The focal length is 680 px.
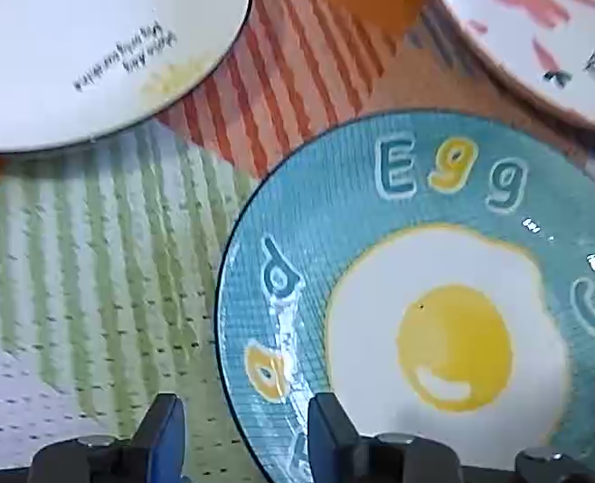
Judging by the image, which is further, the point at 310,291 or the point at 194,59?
the point at 194,59

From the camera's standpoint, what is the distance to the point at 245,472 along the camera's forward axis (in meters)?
0.239

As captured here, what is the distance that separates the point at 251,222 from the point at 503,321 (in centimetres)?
11.4

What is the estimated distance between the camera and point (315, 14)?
0.352 metres

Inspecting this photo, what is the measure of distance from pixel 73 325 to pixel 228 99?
13.1 cm

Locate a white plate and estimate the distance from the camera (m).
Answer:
(51, 6), 0.324 m

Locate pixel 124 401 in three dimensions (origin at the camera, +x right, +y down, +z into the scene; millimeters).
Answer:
(-65, 60, 243)

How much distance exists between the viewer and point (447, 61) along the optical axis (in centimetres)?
35.2

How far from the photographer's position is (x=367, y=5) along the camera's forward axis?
36.2 cm

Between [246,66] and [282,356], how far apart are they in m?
0.154

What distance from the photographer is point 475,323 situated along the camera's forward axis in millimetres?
274

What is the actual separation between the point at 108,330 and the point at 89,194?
2.47 inches

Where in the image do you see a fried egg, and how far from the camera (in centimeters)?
[448, 327], 27.1 centimeters

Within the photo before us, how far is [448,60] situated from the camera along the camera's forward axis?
35.2cm

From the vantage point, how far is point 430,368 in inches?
10.36

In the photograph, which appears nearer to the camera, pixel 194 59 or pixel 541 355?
pixel 541 355

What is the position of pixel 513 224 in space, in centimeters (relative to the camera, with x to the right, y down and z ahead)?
(9.5, -0.8, 28.7)

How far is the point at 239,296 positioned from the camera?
0.785 feet

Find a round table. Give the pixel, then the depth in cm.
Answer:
[68,327], 25.3 cm

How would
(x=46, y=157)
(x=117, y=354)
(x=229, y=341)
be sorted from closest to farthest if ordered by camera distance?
(x=229, y=341)
(x=117, y=354)
(x=46, y=157)
